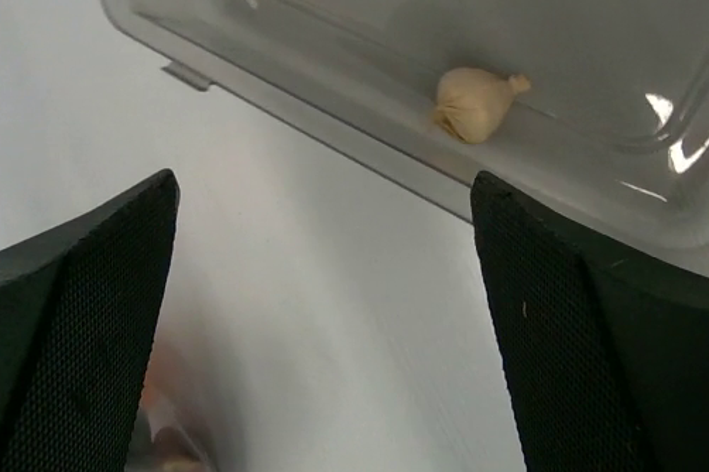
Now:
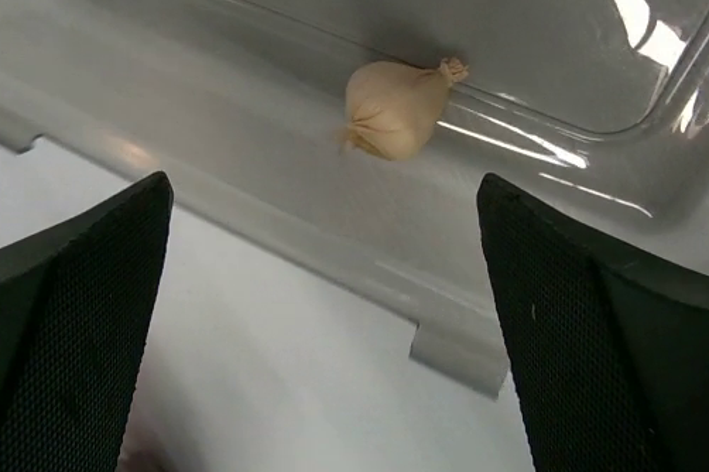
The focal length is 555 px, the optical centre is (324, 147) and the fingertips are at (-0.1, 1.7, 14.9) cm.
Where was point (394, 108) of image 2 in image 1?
[474, 93]
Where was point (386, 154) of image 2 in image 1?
[464, 136]
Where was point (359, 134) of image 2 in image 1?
[446, 116]
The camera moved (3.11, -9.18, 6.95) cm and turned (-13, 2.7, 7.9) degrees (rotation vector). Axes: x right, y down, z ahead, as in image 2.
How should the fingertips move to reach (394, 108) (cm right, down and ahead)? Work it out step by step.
Match in image 1: (474, 93)
Lens distortion: small
With the camera's turn undone = (474, 93) rotated by (13, -2.7, -7.9) degrees = (435, -57)
Parallax in y = -57 - 108 = -165 px
Pixels from centre = -57 - 147 = -204 px
Depth = (focal length × move down - pixels from centre × move ahead) / parallax = (555 × (-9.18) - (-204) × 6.95) / (-165) = (-5094.9 - (-1417.8)) / (-165) = -3677.1 / (-165) = 22.3 cm
Right of the camera = (x - centre x) × depth / focal length = (394 - 324) × 22.3 / 555 = 2.8 cm
Down from the camera = (y - centre y) × depth / focal length = (108 - 147) × 22.3 / 555 = -1.6 cm
Offset = (right, down, depth) - fingertips = (2.8, -1.6, 22.3) - (-0.1, 1.7, 14.9) = (2.9, -3.3, 7.4) cm
If I closed now, would that point be between the fingertips? no
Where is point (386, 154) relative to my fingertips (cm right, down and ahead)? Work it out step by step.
Match in image 1: (464, 136)
Lens distortion: small
With the camera's turn undone = (464, 136) rotated by (13, -2.7, -7.9) degrees = (429, -10)
Parallax in y = -10 - 154 = -164 px
Pixels from centre = -10 - 147 = -157 px
Depth = (focal length × move down - pixels from centre × move ahead) / parallax = (555 × (-9.18) - (-157) × 6.95) / (-164) = (-5094.9 - (-1091.15)) / (-164) = -4003.75 / (-164) = 24.4 cm
Right of the camera = (x - centre x) × depth / focal length = (386 - 324) × 24.4 / 555 = 2.7 cm
Down from the camera = (y - centre y) × depth / focal length = (154 - 147) × 24.4 / 555 = 0.3 cm
Offset = (right, down, depth) - fingertips = (2.7, 0.3, 24.4) - (-0.1, 1.7, 14.9) = (2.8, -1.4, 9.5) cm
If I closed now, would that point be between the fingertips? no
